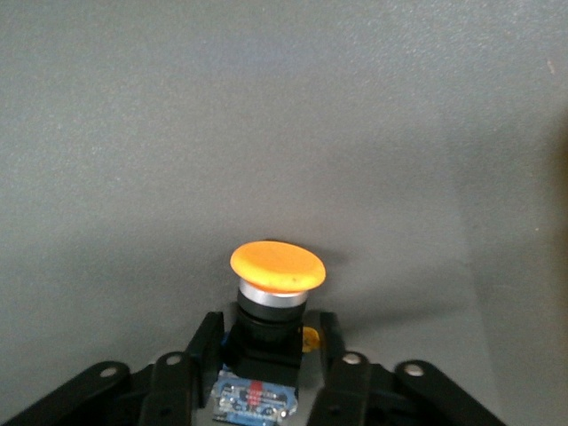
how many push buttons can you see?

there's just one push button.

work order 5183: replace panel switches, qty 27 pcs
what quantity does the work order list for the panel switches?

it lists 27 pcs.

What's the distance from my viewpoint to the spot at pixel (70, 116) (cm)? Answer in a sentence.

The distance between the lens and the spot at pixel (70, 116) is 15.4 cm.

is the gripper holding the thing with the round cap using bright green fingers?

no, the gripper's fingers are black.

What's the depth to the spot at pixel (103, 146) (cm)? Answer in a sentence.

The image puts the spot at pixel (103, 146) at a depth of 15.6 cm.

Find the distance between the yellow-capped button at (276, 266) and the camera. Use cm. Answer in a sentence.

The distance from the camera to the yellow-capped button at (276, 266) is 13.7 cm.

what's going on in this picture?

a black two-fingered gripper is around a push button with a yellow-orange cap, over a plain grey surface.

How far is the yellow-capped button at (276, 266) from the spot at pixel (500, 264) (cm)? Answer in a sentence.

The yellow-capped button at (276, 266) and the spot at pixel (500, 264) are 10.7 cm apart.

